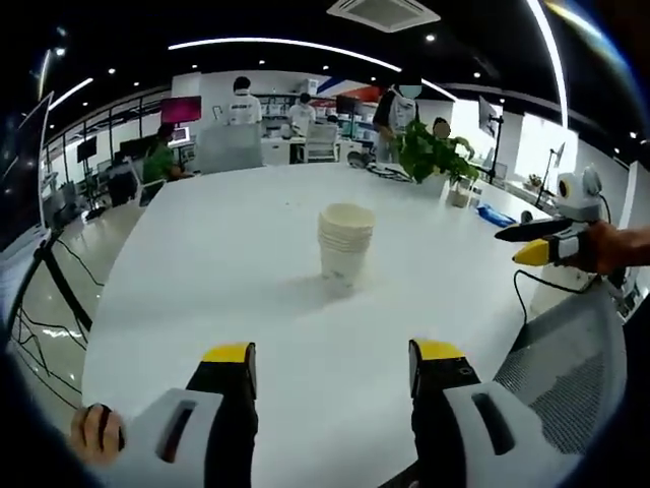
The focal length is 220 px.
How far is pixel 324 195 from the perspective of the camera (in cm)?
69.7

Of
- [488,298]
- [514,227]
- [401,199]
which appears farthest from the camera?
[401,199]

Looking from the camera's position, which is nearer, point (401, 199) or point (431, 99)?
point (401, 199)

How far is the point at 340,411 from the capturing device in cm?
16.8

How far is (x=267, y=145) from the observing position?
99.91 inches

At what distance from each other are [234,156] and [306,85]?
442.6cm

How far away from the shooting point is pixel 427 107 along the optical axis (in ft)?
16.943

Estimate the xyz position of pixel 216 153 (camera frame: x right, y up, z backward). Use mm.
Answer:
(-839, 676, -1327)

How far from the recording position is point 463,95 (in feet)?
13.298

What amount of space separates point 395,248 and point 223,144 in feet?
4.870

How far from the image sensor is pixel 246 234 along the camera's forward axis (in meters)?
0.449

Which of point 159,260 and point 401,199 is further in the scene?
point 401,199

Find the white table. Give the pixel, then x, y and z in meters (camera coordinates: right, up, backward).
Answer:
(234, 264), at (-0.171, -0.035, -0.354)

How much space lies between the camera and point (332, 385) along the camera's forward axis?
19.3 centimetres

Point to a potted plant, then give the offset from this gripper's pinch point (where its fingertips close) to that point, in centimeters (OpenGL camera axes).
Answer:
(435, 156), offset (39.7, 38.5, -57.0)

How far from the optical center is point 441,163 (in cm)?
71.3

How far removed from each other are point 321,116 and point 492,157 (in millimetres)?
4506

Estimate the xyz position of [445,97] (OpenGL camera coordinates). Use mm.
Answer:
(3329, 4277, -4486)

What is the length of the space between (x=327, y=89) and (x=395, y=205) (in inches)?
225.23
